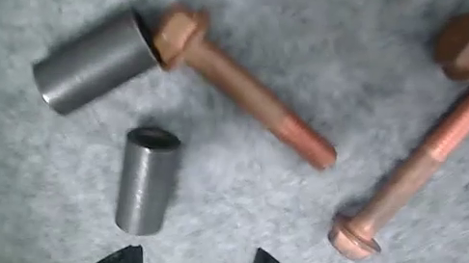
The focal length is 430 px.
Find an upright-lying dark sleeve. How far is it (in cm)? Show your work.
Pixel: (146, 178)
Endpoints: (140, 235), (156, 127)
Size in the image = √((156 − 140)² + (235 − 127)²) = 109 px
Actual size ≈ 3.8 cm
Distance from the camera = focal length × actual size ÷ size in the image = 430 × 3.8 ÷ 109 = 15.0 cm
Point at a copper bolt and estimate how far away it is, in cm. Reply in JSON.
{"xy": [241, 84], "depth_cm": 13.3}
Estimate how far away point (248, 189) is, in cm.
16.4
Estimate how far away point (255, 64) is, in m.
0.140
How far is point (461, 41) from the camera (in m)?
0.125
